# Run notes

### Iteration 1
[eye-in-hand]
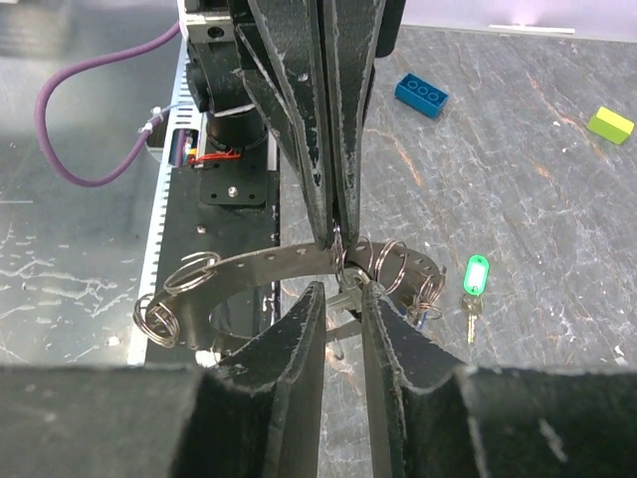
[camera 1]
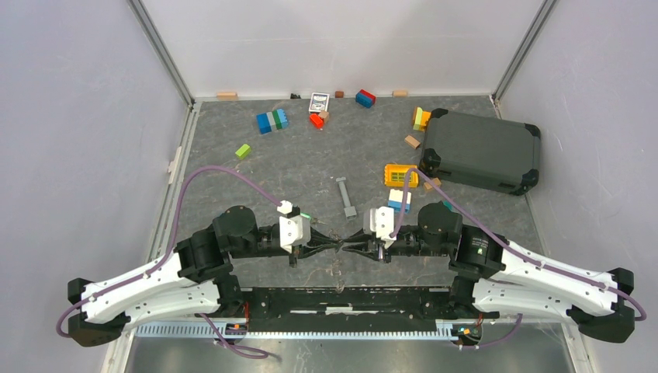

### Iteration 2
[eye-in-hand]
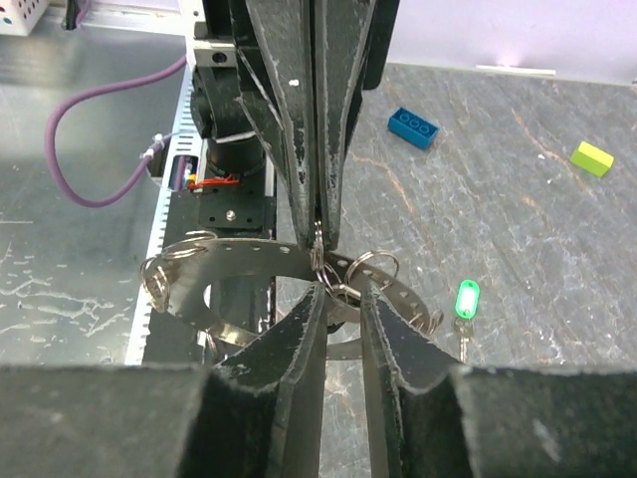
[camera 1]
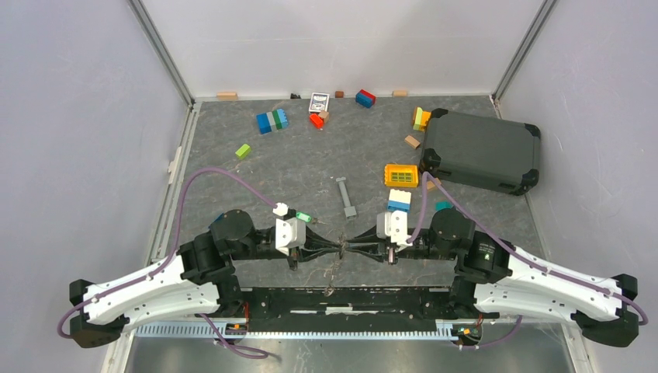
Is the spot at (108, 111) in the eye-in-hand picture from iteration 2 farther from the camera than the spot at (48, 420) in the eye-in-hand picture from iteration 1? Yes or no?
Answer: yes
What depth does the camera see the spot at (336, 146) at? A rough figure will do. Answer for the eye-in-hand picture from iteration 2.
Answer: 5 in
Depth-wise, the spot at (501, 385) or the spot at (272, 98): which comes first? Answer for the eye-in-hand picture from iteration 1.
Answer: the spot at (501, 385)
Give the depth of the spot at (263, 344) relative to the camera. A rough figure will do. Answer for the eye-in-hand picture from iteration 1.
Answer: 4 in
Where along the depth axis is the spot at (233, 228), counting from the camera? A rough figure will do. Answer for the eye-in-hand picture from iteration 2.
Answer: 19 in
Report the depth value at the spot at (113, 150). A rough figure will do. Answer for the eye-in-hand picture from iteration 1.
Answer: 20 in
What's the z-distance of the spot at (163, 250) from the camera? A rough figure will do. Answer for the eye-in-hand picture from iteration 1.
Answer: 17 in
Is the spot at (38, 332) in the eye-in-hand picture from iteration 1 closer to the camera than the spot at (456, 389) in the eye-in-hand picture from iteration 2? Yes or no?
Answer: no
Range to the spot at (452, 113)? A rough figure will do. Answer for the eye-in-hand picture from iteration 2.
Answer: 25 in
